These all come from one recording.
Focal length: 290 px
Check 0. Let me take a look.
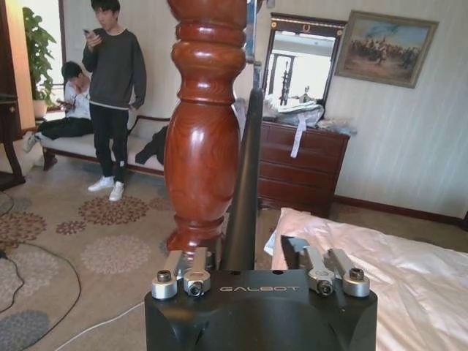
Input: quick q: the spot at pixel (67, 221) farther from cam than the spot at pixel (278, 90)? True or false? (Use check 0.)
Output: False.
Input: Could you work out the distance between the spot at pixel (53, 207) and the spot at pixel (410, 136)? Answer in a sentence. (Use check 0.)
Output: The distance of the spot at pixel (53, 207) from the spot at pixel (410, 136) is about 3.57 m.
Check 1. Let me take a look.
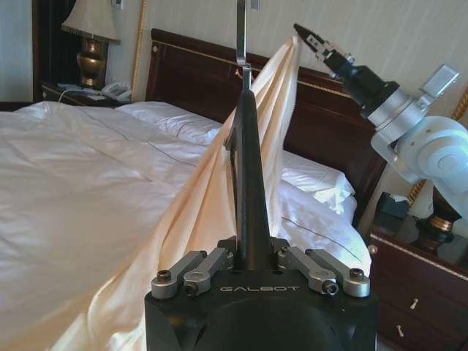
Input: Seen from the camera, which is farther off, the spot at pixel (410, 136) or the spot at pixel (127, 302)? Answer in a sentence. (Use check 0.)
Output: Depth comparison of the spot at pixel (410, 136) and the spot at pixel (127, 302): the farther is the spot at pixel (410, 136).
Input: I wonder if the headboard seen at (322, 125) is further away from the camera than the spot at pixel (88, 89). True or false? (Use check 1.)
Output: False.
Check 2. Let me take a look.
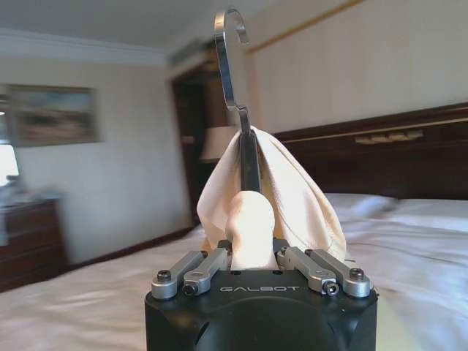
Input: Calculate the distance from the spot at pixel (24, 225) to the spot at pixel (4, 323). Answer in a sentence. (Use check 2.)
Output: The real-world distance between the spot at pixel (24, 225) and the spot at pixel (4, 323) is approximately 1.75 m.
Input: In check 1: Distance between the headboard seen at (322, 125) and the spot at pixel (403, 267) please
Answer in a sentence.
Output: A string stretched from the headboard seen at (322, 125) to the spot at pixel (403, 267) would measure 0.94 m.
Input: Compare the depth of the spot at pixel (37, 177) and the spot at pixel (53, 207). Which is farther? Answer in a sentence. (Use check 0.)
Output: Measured from the camera, the farther of the spot at pixel (37, 177) and the spot at pixel (53, 207) is the spot at pixel (37, 177).
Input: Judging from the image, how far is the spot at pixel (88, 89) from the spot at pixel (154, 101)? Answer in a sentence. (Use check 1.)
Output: The real-world distance between the spot at pixel (88, 89) and the spot at pixel (154, 101) is approximately 0.63 m.
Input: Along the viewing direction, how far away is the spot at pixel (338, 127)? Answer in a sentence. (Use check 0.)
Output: The camera is separated from the spot at pixel (338, 127) by 2.74 m.
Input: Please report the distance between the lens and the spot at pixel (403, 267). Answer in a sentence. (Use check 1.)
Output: The camera depth at the spot at pixel (403, 267) is 1.32 m.
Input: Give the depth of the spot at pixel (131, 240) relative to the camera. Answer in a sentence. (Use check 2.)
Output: The distance from the camera to the spot at pixel (131, 240) comes out to 3.55 m.
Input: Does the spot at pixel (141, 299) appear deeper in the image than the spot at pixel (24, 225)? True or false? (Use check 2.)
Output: False.
